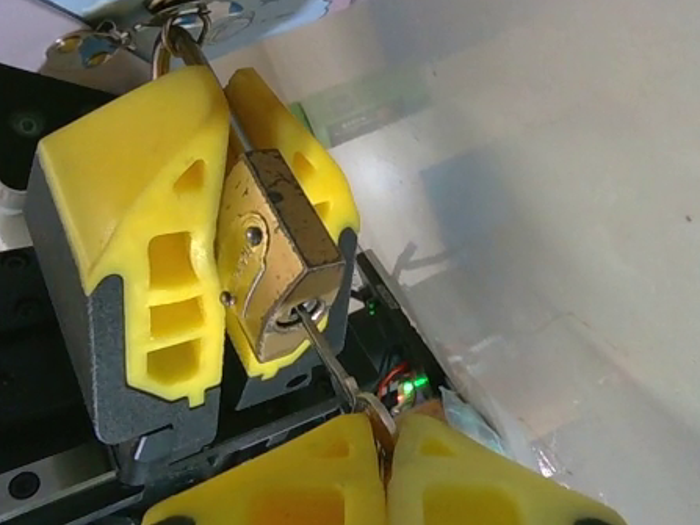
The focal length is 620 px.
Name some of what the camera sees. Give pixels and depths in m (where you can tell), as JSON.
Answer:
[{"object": "brass padlock", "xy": [277, 262], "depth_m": 0.101}, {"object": "thin key", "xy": [329, 356]}]

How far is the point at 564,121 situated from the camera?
0.092 metres

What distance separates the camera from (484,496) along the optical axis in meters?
0.072

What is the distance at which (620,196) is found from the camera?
8.6 centimetres

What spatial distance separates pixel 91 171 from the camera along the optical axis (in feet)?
0.350

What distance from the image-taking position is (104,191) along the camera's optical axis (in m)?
0.104

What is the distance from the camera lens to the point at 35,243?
134 millimetres

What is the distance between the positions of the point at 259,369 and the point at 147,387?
0.076 feet

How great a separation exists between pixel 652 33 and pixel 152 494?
0.145 meters

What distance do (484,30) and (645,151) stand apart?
4.3cm

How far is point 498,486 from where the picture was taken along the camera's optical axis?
0.072 meters

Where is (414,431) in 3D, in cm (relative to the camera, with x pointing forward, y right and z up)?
(8.6, 0.9, -2.3)

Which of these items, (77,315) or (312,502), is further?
(77,315)

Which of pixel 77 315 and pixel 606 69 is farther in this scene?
pixel 77 315

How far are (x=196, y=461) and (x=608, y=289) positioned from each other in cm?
9.8

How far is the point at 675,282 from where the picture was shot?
8.2 centimetres

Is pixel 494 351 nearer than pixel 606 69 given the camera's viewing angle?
No

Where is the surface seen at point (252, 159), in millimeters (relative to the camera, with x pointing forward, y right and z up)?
(104, -16, 18)
